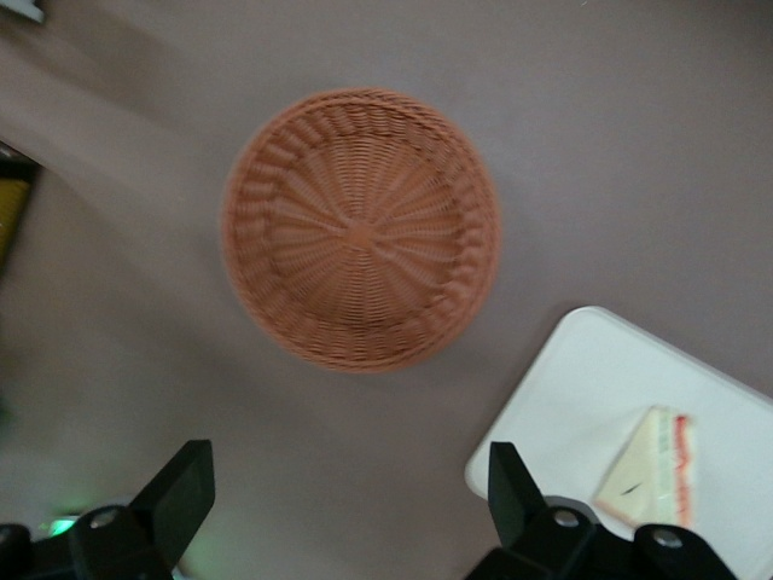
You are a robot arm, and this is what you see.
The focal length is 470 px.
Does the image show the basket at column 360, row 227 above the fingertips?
Yes

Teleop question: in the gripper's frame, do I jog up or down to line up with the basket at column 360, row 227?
Up

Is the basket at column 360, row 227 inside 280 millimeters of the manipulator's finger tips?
No

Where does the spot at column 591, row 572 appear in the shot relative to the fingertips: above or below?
Below

